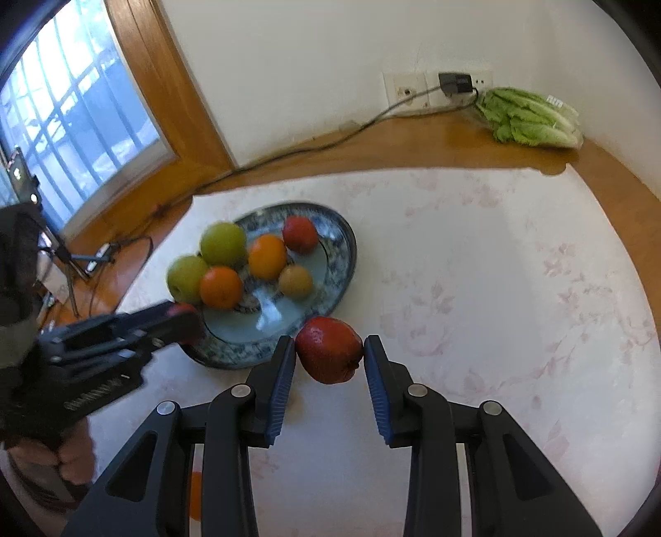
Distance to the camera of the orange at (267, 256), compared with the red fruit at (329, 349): farther.
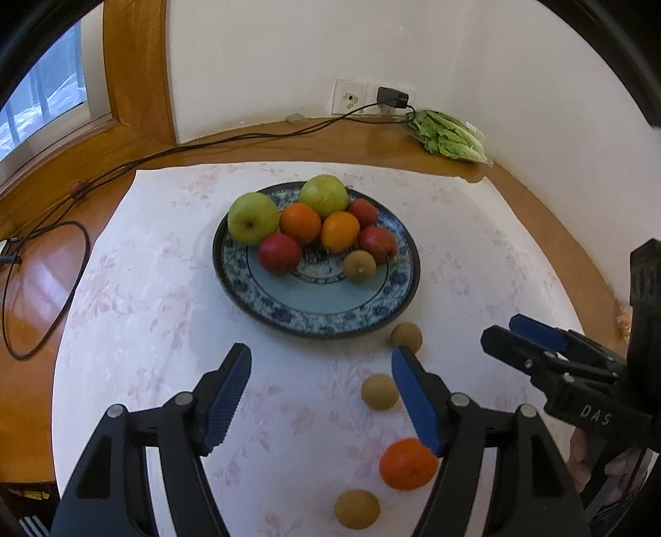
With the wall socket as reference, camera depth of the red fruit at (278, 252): closer.
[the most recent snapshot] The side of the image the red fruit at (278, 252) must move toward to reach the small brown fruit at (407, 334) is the right.
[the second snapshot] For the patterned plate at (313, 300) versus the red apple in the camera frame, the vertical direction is down.
